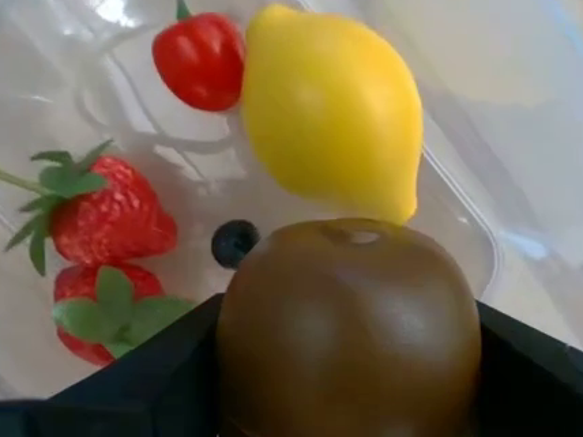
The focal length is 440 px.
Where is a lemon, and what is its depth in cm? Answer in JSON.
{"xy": [330, 98], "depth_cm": 10.2}
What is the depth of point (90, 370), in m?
0.16
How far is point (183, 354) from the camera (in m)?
0.07
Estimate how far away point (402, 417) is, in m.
0.07
